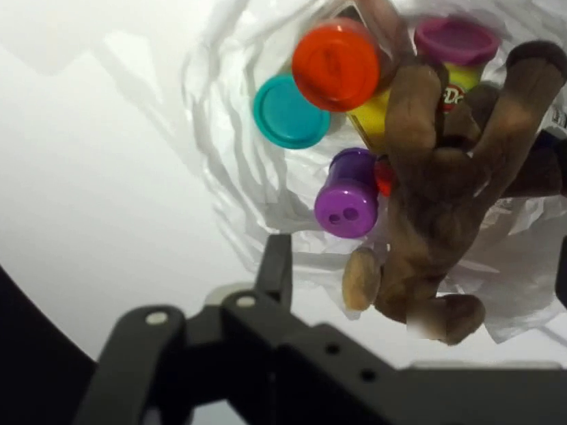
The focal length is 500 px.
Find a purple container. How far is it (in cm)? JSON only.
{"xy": [347, 203], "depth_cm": 34.9}
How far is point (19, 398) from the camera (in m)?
0.694
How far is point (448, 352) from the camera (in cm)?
49.9
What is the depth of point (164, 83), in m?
0.393
